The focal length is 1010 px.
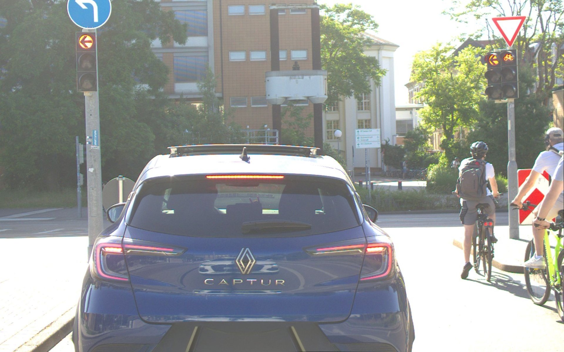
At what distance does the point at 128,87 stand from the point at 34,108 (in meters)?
5.08

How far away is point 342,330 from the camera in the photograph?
485 cm

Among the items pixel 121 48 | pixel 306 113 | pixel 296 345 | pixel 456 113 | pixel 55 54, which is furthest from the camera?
pixel 456 113

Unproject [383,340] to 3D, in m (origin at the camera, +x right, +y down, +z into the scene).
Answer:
(0.50, 0.81, 4.90)

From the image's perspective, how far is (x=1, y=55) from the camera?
168 ft

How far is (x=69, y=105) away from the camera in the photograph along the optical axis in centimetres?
5177

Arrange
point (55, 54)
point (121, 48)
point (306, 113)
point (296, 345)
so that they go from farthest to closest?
point (306, 113) > point (121, 48) > point (55, 54) > point (296, 345)

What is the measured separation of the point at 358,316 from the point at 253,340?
1.77ft

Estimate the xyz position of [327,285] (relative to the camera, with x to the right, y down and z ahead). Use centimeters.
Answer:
(23, 55, 489)

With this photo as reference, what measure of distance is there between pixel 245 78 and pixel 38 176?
21920mm

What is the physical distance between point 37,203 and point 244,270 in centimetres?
4779

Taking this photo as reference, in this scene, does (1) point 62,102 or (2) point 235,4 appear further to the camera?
(2) point 235,4

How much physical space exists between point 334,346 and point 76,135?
48.1 meters

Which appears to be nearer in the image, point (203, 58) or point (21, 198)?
point (21, 198)

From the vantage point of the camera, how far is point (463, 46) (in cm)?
6905

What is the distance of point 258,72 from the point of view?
79.5 m

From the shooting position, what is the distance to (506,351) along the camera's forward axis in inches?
319

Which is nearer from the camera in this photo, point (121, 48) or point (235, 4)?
point (121, 48)

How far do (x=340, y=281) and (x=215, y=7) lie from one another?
76.0 meters

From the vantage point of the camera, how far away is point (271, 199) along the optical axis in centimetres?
508

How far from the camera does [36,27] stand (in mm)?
49848

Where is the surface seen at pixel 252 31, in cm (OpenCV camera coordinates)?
(-219, -1103, 7946)

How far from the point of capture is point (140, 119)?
54.6 meters
